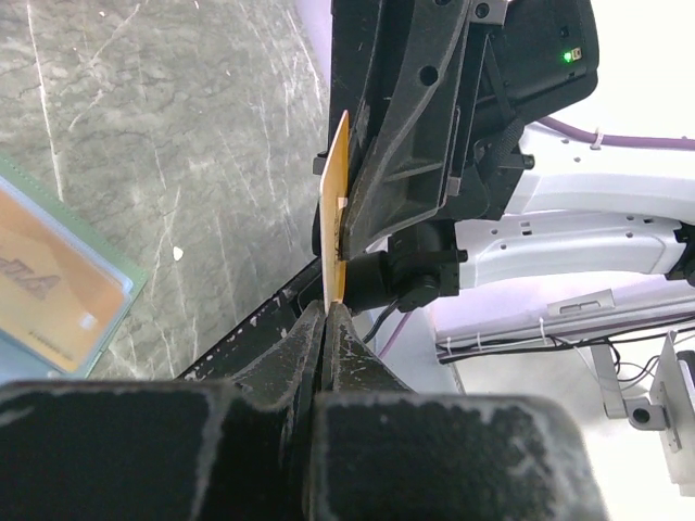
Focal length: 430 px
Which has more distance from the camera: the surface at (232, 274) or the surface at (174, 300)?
the surface at (232, 274)
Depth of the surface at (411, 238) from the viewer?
426 mm
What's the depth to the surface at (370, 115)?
172 mm
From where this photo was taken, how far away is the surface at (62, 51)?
268 mm
